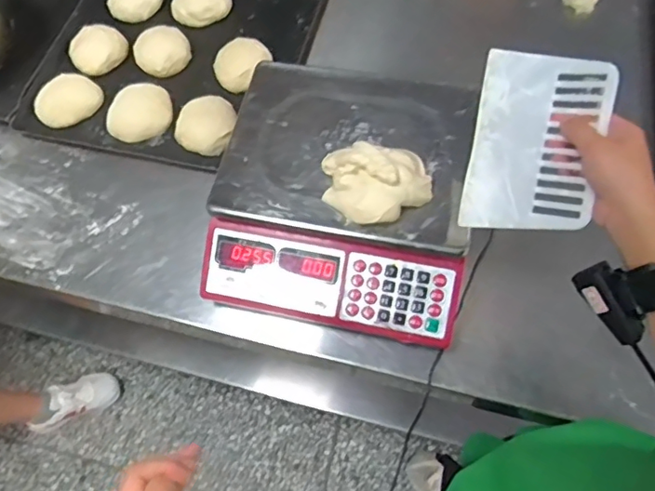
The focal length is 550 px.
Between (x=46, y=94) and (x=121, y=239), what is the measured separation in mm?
273

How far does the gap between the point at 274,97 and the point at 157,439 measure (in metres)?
1.003

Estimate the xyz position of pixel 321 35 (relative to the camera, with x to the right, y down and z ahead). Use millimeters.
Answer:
(-10, -334, 868)

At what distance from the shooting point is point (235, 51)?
0.806 m

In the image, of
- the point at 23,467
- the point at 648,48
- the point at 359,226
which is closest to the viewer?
the point at 359,226

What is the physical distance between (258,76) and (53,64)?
0.386 m

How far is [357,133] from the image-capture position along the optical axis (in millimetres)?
650

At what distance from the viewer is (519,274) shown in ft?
2.137

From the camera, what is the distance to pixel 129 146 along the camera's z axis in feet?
2.592

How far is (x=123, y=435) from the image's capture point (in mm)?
1368

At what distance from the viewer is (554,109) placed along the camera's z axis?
50.6 cm

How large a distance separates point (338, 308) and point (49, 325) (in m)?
0.919

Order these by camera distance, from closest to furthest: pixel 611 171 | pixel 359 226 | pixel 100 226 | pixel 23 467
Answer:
1. pixel 611 171
2. pixel 359 226
3. pixel 100 226
4. pixel 23 467

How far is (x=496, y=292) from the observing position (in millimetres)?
653

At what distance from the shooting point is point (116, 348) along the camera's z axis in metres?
1.263

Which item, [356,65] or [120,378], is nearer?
[356,65]

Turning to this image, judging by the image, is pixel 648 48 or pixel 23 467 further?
pixel 23 467

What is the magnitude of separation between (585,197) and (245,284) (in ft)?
1.219

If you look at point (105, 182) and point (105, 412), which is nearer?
point (105, 182)

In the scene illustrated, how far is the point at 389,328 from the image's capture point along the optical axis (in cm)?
62.1

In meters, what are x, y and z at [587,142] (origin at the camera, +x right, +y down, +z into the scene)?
(0.222, -0.088, 0.472)

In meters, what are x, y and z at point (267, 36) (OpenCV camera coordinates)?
(-0.098, -0.343, 0.894)

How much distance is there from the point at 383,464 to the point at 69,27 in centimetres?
114.1
